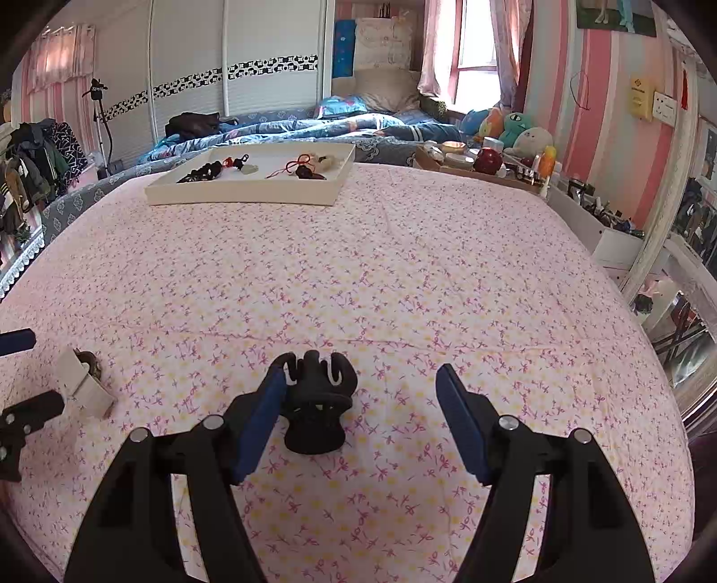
Query: Find the distance between the cluttered shelf at [583, 202] and the camera. (Unit: millimeters) Use a full sentence.
Result: The depth of the cluttered shelf at [583, 202] is 496 millimetres.
Query: Give the depth of the blue quilt at [314, 130] relative to the camera. (Unit: millimeters) Use a full sentence.
Result: Along the camera's viewing axis, the blue quilt at [314, 130] is 1227 millimetres out.
Query: Please give distance of the white tray at [242, 195] from the spot at [246, 106]. (Unit: millimeters) Reply in plain English.
Result: Straight-line distance, the white tray at [242, 195] to the spot at [246, 106]: 2598 millimetres.
